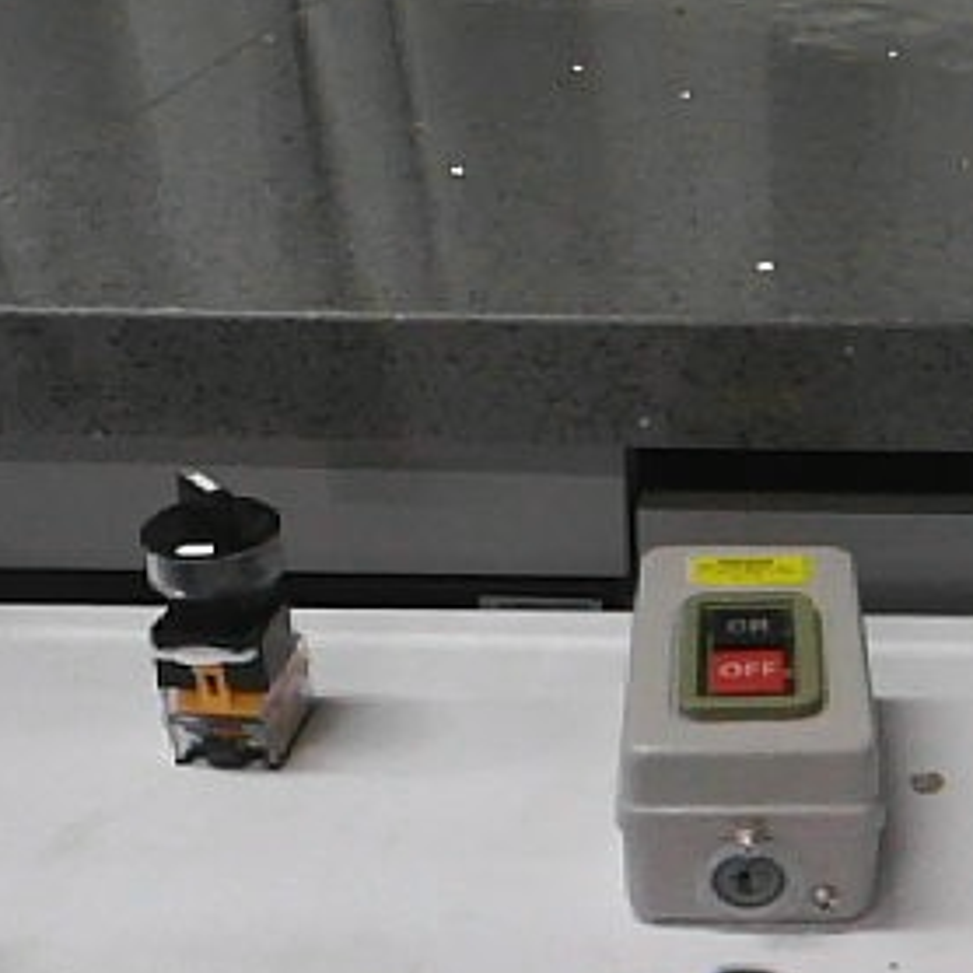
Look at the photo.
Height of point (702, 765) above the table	1.8 in.
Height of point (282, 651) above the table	1.1 in.
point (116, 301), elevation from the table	3.8 in.
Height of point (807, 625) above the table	2.0 in.
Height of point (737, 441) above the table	2.4 in.
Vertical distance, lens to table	9.9 in.
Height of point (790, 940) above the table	0.0 in.
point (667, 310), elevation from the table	3.7 in.
